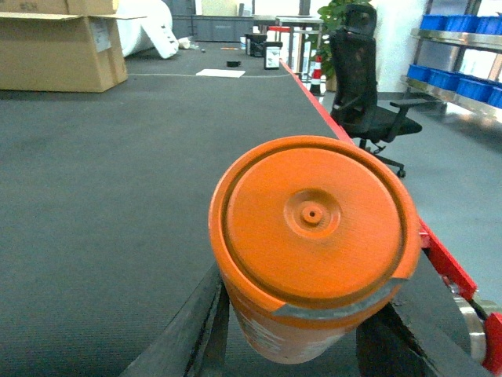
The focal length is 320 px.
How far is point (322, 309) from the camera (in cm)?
6.2
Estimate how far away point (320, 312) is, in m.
0.061
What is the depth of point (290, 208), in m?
0.067
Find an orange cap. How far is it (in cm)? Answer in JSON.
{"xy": [314, 225], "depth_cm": 6.6}
